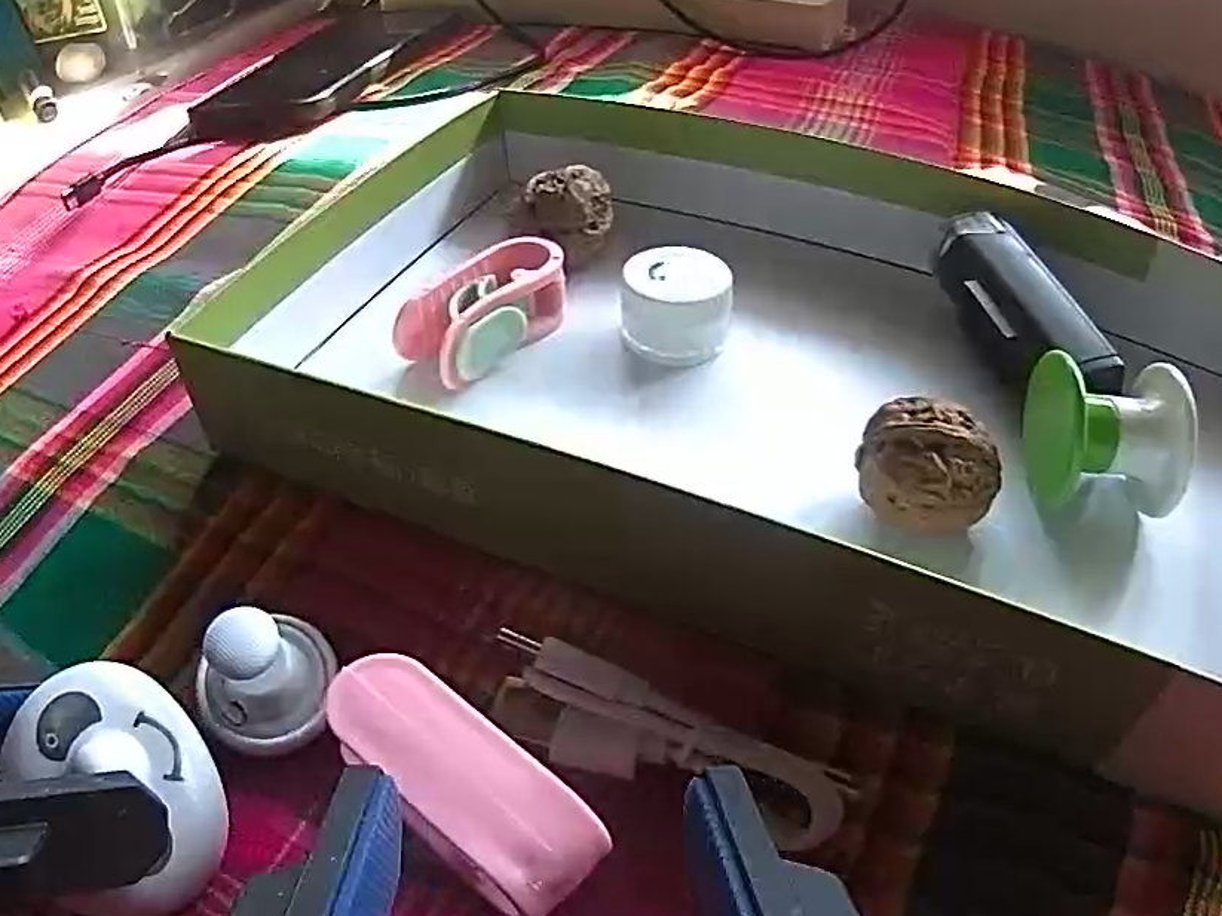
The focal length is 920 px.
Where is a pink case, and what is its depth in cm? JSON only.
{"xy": [484, 803], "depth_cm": 12.6}
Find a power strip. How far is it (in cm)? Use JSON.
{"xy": [765, 6], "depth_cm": 36.9}
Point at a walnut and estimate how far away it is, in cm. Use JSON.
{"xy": [930, 469], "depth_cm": 16.0}
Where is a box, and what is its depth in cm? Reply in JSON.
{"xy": [1046, 664], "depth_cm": 12.5}
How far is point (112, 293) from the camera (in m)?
0.274
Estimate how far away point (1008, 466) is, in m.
0.186
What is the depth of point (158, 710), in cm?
14.3
